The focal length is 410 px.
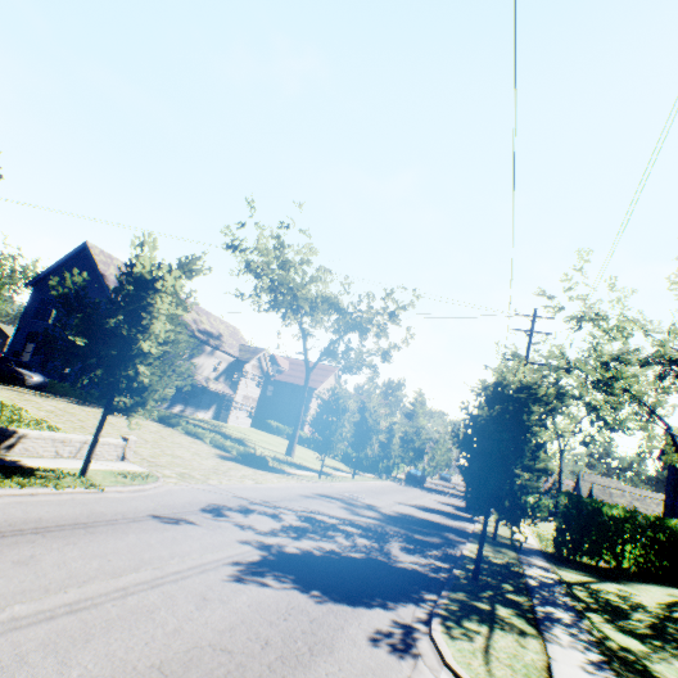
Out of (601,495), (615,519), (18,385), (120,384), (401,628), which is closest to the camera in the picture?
(401,628)

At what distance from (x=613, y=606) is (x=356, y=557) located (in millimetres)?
8783

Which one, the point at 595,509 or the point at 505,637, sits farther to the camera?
the point at 595,509

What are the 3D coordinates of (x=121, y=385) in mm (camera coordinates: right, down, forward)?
(-6110, 1367, 11554)

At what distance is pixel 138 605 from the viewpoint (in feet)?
18.3

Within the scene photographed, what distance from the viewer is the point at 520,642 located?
743cm

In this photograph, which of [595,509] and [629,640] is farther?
[595,509]

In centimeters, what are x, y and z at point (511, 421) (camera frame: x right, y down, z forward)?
(497, 243, 1162)

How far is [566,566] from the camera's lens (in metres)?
17.6

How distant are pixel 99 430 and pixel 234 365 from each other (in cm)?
3255

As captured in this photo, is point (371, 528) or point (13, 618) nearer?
point (13, 618)

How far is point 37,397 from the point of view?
867 inches

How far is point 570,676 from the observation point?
6542mm

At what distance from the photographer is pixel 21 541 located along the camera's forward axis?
670 centimetres

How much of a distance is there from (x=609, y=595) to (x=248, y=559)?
13.4 meters

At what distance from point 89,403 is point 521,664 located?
92.4 ft

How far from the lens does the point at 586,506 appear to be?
19562mm

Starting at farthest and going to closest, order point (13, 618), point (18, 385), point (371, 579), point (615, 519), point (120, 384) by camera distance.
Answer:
point (18, 385) → point (615, 519) → point (120, 384) → point (371, 579) → point (13, 618)

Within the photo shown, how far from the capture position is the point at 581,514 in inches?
782

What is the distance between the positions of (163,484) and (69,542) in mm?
6528

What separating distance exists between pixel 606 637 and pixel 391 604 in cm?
578

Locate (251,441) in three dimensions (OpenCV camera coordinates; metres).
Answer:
(-7.44, 8.77, 34.36)

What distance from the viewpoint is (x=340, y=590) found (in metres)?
8.10
